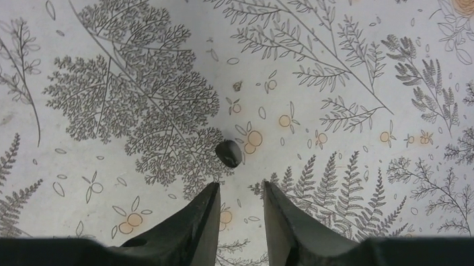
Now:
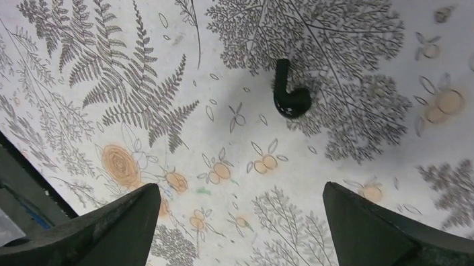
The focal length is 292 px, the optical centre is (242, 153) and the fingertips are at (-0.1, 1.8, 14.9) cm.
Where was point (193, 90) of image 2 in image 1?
[33, 169]
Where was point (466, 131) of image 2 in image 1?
[268, 155]
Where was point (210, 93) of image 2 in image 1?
[57, 168]
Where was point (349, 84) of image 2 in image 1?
[191, 138]
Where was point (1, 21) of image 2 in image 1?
out of view
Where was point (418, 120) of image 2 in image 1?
[241, 154]
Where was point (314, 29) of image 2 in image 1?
[156, 99]
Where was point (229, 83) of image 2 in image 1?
[80, 155]
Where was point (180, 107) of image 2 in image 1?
[15, 192]
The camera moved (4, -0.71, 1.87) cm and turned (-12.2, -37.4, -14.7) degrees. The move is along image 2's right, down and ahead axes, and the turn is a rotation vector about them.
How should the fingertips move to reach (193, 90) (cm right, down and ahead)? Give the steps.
Same point in image 1: (33, 169)
Lens distortion: small
Corrected for the turn = (33, 169) rotated by (12.2, 37.4, 14.7) degrees = (258, 85)
Disparity in x = 258 − 193 = 65 px
Pixels from centre = 258 − 242 = 16 px
Depth = (focal length × move right − pixels from centre × move ahead) / disparity = (292 × 4 − 16 × 1.87) / 65 = (1168 − 29.92) / 65 = 1138.08 / 65 = 17.5 cm
Right of the camera = (x − centre x) × depth / focal length = (193 − 242) × 17.5 / 292 = -2.9 cm
Down from the camera = (y − centre y) × depth / focal length = (90 − 153) × 17.5 / 292 = -3.8 cm
Offset = (right, down, depth) − fingertips = (-2.9, -3.8, 17.5) − (-0.1, 1.8, 14.9) = (-2.8, -5.6, 2.6) cm
Would the fingertips close on that exact spot? no
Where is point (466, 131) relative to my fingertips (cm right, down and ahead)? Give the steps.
Same point in image 1: (268, 155)
Lens distortion: small
Corrected for the turn = (268, 155) rotated by (12.2, 37.4, 14.7) degrees = (519, 120)
Disparity in x = 519 − 466 = 53 px
Pixels from centre = 519 − 242 = 277 px
Depth = (focal length × move right − pixels from centre × move ahead) / disparity = (292 × 4 − 277 × 1.87) / 53 = (1168 − 517.99) / 53 = 650.01 / 53 = 12.3 cm
Right of the camera ≈ 9.6 cm
Down from the camera ≈ -0.9 cm
Offset = (right, down, depth) − fingertips = (9.6, -0.9, 12.3) − (-0.1, 1.8, 14.9) = (9.7, -2.7, -2.6) cm
Would the fingertips close on that exact spot? no
